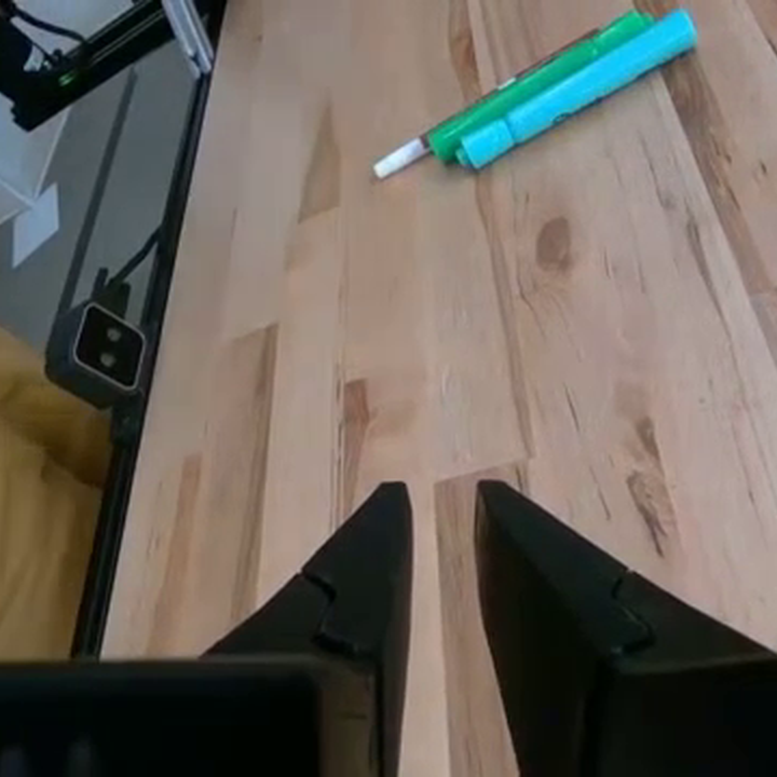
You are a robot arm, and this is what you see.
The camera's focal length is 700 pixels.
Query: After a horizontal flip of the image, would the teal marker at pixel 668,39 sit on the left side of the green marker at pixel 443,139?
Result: yes
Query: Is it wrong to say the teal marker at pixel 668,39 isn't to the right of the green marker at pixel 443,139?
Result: yes
